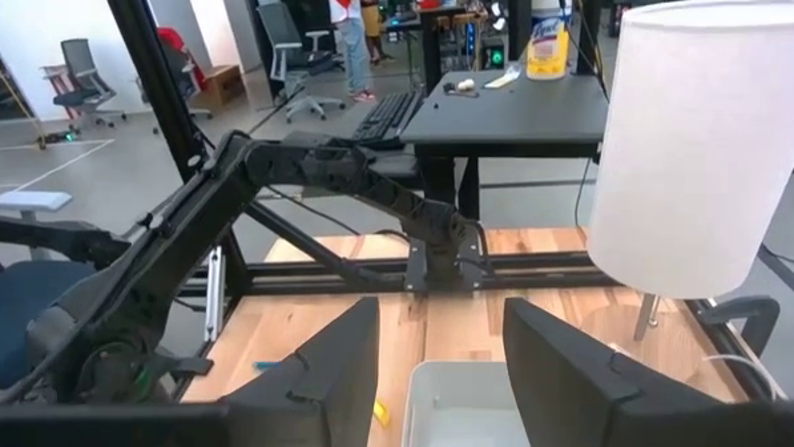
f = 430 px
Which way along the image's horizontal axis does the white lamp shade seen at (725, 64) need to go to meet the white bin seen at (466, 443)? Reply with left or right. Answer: Left.
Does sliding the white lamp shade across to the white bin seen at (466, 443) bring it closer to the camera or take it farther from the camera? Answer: Farther.
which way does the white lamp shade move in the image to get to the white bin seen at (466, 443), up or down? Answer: Down.
